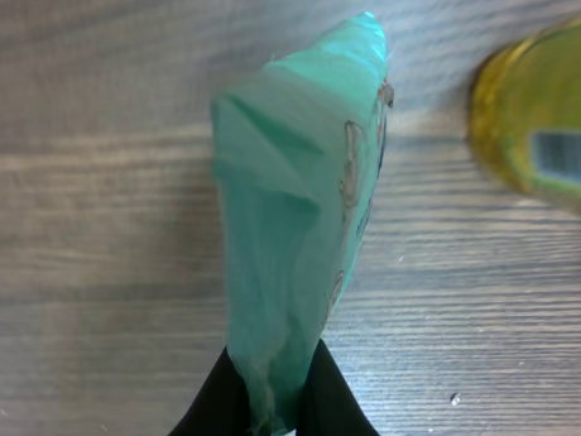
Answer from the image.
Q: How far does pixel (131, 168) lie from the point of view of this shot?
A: The camera is 18.5cm from pixel (131, 168).
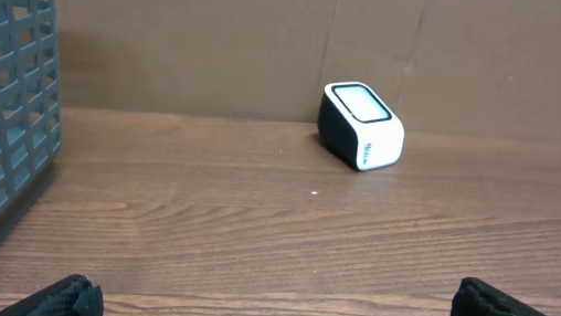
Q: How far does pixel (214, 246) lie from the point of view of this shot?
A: The camera is 34.1cm from pixel (214, 246).
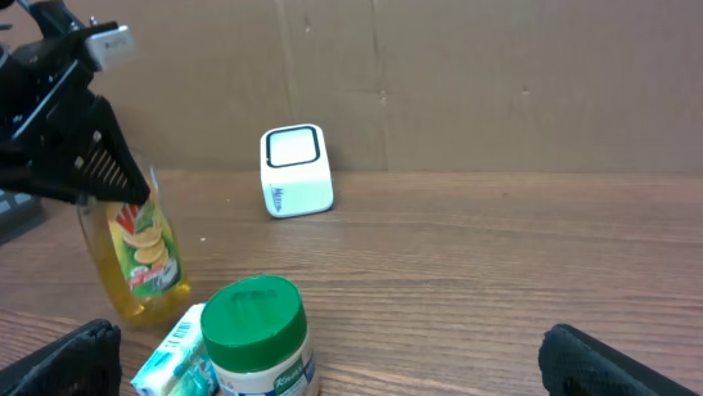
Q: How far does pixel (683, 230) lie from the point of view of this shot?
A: The camera is 42.7cm from pixel (683, 230).
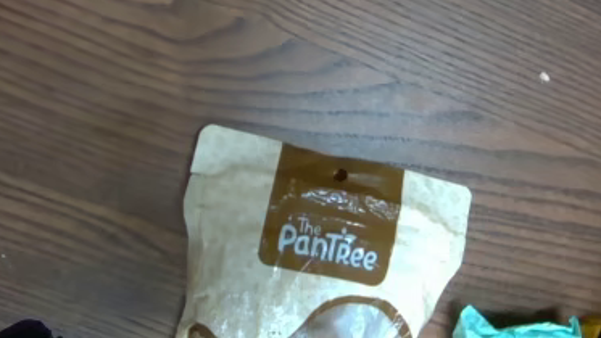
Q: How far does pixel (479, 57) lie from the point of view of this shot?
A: The camera is 30.3cm from pixel (479, 57).
